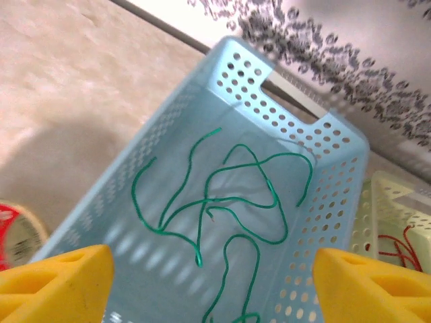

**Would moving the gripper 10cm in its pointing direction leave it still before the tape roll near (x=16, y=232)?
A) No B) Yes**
A) No

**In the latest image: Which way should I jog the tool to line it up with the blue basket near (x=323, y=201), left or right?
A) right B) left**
A) right

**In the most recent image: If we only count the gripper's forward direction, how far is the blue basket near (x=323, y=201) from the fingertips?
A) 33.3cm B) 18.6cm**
B) 18.6cm

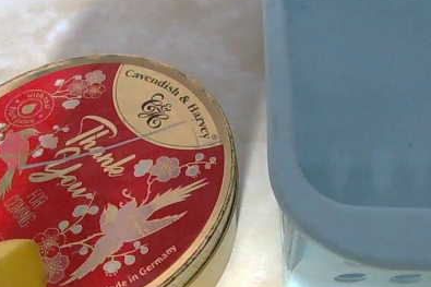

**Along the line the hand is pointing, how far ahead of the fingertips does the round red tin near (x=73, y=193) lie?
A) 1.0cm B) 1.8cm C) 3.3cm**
C) 3.3cm

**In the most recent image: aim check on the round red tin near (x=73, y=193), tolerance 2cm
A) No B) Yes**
A) No

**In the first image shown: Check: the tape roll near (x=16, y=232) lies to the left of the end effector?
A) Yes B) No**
A) Yes

